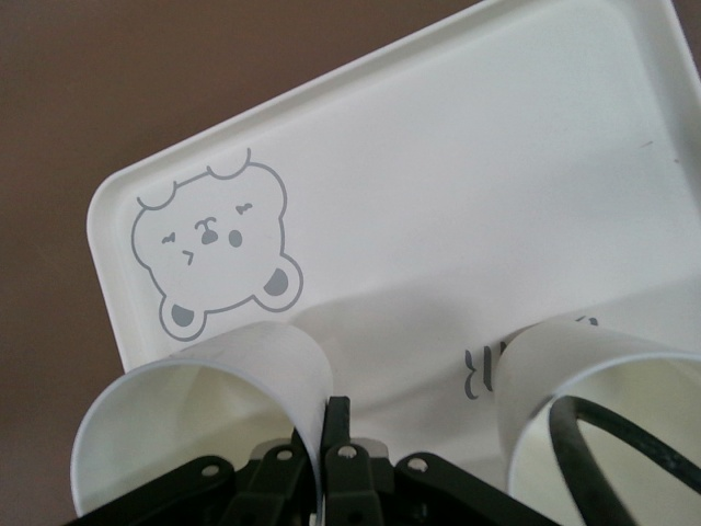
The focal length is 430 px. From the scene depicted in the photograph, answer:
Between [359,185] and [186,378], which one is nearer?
[186,378]

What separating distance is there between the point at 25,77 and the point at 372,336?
0.921ft

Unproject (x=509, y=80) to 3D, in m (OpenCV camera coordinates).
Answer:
(0.073, -0.085, 0.195)

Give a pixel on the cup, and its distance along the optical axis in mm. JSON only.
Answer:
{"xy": [253, 374], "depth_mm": 120}

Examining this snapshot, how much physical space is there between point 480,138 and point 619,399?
0.129 metres

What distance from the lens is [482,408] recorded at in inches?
7.95

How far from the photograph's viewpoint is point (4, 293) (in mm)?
284

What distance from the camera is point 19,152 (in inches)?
10.94

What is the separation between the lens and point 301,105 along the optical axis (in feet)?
0.725

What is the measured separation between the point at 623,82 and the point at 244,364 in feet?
0.636

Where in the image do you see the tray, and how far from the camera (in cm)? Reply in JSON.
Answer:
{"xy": [493, 164], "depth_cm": 19.8}

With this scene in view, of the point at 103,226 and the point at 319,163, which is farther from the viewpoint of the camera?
the point at 103,226

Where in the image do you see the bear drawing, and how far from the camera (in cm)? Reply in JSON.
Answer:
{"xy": [214, 252], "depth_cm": 23.9}

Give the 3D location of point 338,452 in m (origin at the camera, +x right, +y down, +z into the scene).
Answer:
(-0.004, 0.052, 0.118)

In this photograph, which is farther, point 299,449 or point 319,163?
point 319,163

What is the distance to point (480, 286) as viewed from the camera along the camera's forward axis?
7.92 inches

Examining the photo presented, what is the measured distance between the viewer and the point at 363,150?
0.215 m

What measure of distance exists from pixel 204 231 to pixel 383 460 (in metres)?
0.168

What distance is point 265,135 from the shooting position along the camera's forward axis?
0.229 meters

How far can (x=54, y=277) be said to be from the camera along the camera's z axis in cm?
27.2
